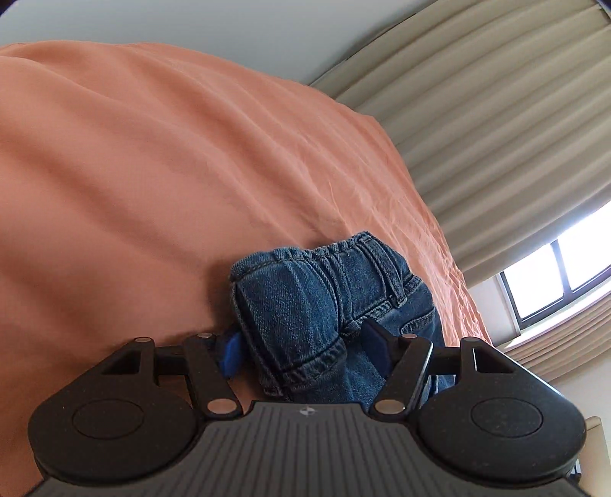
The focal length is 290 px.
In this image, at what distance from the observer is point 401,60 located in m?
1.102

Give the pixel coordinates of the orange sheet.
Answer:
(153, 172)

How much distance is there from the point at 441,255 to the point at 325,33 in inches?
39.50

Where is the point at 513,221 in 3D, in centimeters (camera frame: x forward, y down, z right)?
(116.3, -16.3, 104.0)

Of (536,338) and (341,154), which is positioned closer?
(341,154)

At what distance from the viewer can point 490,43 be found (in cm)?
89.4

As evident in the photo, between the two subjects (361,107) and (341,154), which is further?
(361,107)

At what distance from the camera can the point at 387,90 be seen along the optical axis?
119.1 centimetres

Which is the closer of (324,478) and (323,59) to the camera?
(324,478)

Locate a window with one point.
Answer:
(561, 275)

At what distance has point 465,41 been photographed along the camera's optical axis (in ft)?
3.087

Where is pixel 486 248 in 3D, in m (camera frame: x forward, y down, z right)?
(1.269, -0.028, 0.928)

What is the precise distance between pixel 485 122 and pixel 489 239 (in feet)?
1.924

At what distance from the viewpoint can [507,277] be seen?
1.536 m

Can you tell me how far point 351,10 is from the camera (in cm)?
82.6

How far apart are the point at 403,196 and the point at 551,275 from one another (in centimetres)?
178.5

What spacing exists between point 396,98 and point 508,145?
0.606 m

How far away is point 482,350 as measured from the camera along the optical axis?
78 mm

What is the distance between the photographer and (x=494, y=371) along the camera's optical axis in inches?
2.82
